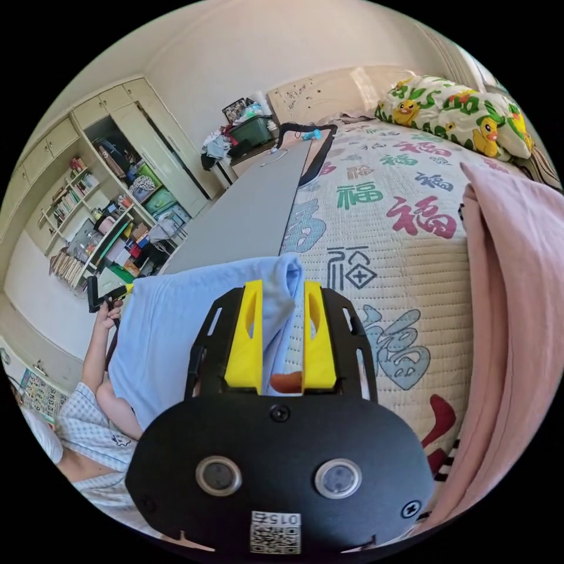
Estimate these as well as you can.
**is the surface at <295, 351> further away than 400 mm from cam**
No

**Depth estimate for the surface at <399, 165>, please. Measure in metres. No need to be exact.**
0.28 m

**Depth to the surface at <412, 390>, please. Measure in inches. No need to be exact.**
4 in

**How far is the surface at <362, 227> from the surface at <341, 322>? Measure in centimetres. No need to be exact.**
20 cm

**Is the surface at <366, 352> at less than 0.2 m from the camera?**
Yes

